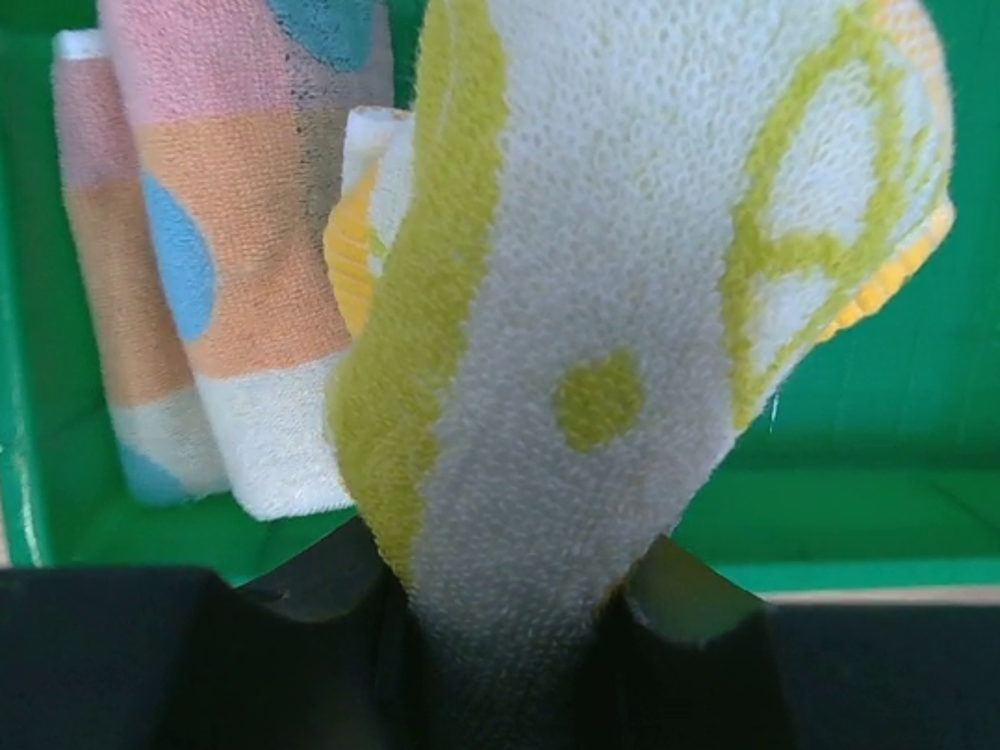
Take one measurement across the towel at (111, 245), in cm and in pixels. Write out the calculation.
True size: about 12.8 cm
Edge pixels: (54, 40), (182, 502)
Apparent size = sqrt((182 - 54)^2 + (502 - 40)^2) = 479 px
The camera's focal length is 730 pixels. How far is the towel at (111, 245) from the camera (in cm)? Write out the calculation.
Depth = focal length * true size / apparent size = 730 * 12.8 / 479 = 19.5 cm
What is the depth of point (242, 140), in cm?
16.4
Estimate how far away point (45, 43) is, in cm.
17.2
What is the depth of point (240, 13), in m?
0.16
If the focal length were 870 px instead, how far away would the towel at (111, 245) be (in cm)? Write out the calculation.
Depth = focal length * true size / apparent size = 870 * 12.8 / 479 = 23.2 cm
